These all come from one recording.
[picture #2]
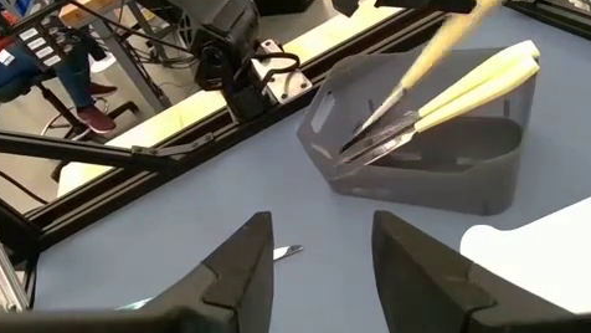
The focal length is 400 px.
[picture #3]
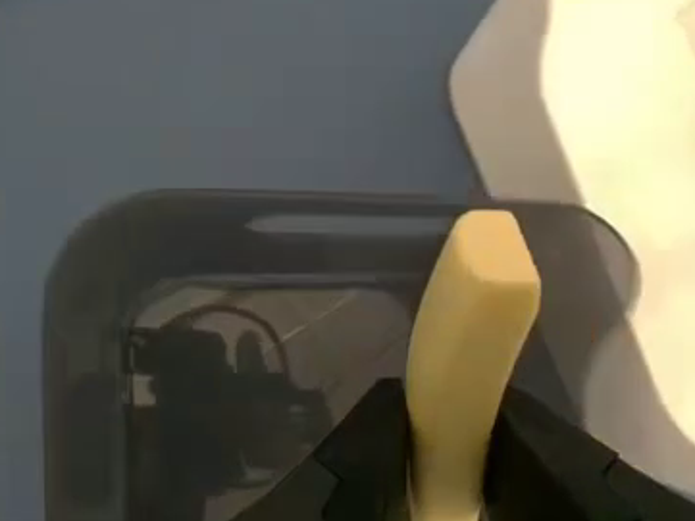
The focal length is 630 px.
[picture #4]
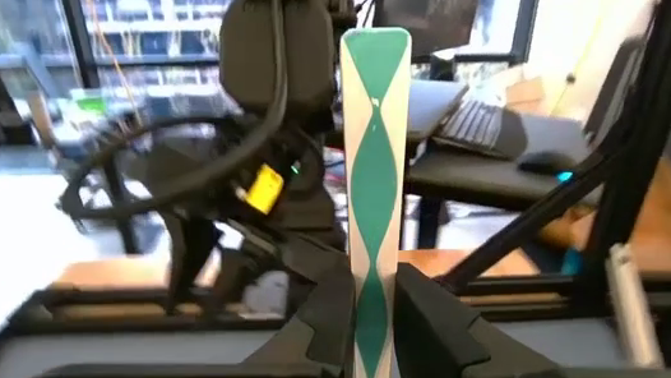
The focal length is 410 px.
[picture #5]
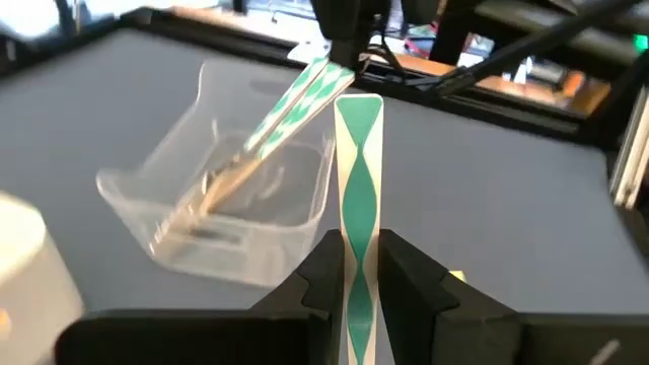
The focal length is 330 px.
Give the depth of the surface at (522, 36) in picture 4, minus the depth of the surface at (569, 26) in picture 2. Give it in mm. 2656
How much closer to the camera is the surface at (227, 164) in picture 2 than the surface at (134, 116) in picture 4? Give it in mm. 1482
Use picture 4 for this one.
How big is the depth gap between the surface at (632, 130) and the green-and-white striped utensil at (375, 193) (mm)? 339
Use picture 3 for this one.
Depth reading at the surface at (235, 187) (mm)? 212
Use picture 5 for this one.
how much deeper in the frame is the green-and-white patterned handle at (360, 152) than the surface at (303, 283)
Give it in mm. 30
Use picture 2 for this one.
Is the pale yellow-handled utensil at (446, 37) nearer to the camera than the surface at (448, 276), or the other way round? surface at (448, 276)
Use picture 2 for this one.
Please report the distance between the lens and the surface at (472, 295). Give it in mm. 64
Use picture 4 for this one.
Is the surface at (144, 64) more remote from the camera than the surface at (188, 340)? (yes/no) yes
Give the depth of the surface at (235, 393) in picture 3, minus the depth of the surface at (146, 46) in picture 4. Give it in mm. -2799
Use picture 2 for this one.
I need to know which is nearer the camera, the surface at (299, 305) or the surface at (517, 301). surface at (517, 301)
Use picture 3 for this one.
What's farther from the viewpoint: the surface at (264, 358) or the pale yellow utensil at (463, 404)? surface at (264, 358)
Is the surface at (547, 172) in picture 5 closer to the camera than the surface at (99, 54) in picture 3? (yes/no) no
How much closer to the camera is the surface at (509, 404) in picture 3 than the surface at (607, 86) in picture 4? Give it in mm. 1183
